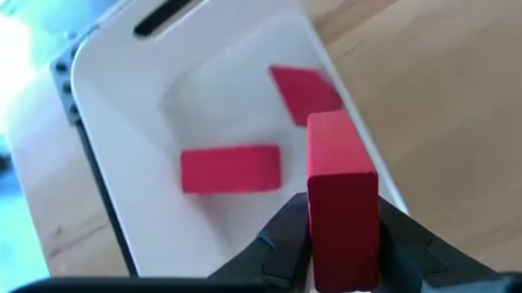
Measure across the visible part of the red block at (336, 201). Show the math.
True size ~ 1.5 cm
Edges: (309, 202), (378, 200)
Apparent size = sqrt((378 - 309)**2 + (202 - 200)**2) = 69 px
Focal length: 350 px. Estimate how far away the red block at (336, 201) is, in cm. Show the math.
Distance from the camera = focal length * true size / apparent size = 350 * 1.5 / 69 = 7.6 cm
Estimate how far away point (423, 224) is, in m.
0.213
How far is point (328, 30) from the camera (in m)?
0.235
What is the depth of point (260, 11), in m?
0.238
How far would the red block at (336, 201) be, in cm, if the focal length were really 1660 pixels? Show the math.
Distance from the camera = focal length * true size / apparent size = 1660 * 1.5 / 69 = 36.1 cm
